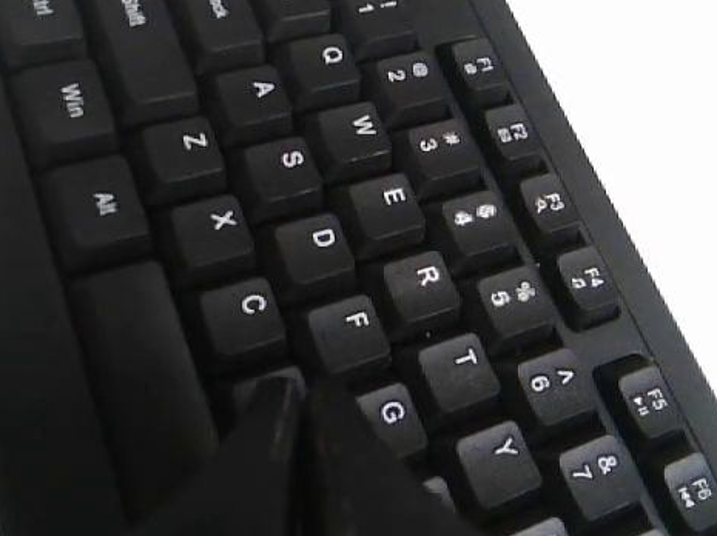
### How far off is the keyboard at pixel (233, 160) from the fingertips in each gripper direction?
Shift 1.3 centimetres left, 3.7 centimetres up and 5.9 centimetres forward.

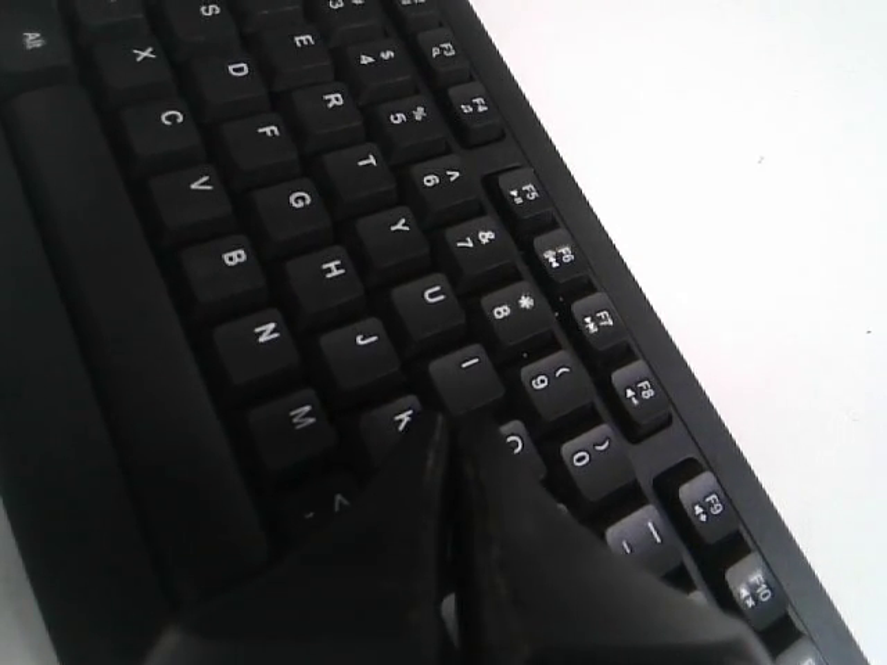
### How far off is the keyboard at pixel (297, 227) from the fingertips in each gripper direction?
Shift 3.4 centimetres left, 3.6 centimetres up and 5.1 centimetres forward.

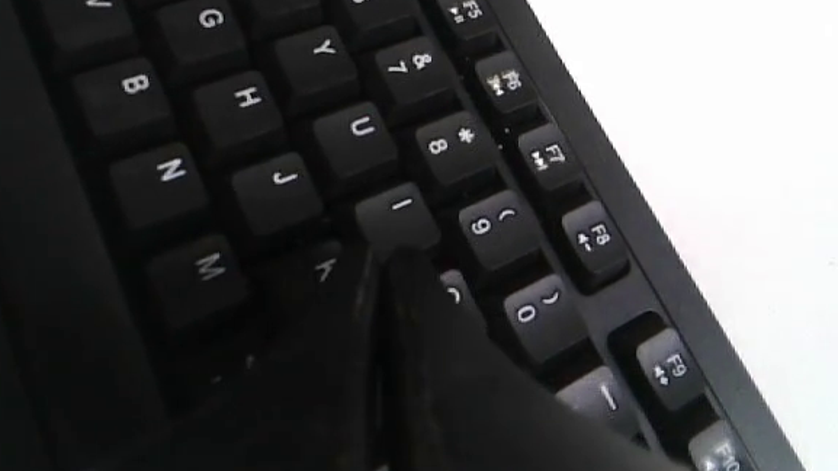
### How far off is the keyboard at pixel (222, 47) from the fingertips in each gripper direction?
Shift 3.1 centimetres left, 4.0 centimetres up and 4.2 centimetres forward.

